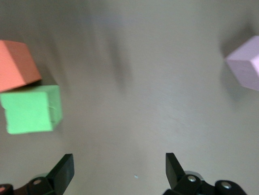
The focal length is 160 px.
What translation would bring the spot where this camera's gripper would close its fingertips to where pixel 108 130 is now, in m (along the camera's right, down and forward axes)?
(-0.031, 0.000, 0.131)

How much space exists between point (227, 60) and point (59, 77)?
289 millimetres

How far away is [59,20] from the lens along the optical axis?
24.3 cm

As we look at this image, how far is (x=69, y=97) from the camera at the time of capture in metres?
0.276

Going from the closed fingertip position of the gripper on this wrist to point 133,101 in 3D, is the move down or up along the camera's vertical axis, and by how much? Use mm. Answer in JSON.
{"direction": "up", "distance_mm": 54}

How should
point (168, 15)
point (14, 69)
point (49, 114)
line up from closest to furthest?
point (14, 69), point (49, 114), point (168, 15)

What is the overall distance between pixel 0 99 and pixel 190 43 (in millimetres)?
290

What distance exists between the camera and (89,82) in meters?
0.270

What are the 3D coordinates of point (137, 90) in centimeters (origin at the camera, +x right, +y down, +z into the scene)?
(1.3, -1.4, 27.5)

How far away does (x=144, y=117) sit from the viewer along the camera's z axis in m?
0.289

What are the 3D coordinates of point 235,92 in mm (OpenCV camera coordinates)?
(191, -10, 282)

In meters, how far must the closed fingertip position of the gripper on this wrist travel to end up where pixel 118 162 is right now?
0.166

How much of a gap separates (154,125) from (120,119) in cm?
6.5

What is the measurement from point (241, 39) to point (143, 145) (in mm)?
252

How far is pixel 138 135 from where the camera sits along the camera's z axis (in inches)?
11.78

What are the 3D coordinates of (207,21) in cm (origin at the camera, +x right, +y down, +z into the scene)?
(12.4, -12.2, 24.9)

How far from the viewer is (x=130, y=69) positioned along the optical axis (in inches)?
10.45

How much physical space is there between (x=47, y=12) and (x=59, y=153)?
0.819 ft

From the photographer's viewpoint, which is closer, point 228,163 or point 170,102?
point 170,102

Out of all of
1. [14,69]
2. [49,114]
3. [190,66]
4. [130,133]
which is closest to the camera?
[14,69]

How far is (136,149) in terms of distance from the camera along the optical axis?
307 millimetres

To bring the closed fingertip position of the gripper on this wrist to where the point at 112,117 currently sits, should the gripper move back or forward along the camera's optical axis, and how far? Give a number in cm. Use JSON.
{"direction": "forward", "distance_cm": 12.4}

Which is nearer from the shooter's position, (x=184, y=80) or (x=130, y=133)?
(x=184, y=80)

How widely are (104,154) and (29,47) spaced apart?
231 mm

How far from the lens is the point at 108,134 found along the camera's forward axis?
0.297 meters

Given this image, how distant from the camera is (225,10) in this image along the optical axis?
0.805ft

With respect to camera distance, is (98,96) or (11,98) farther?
(98,96)
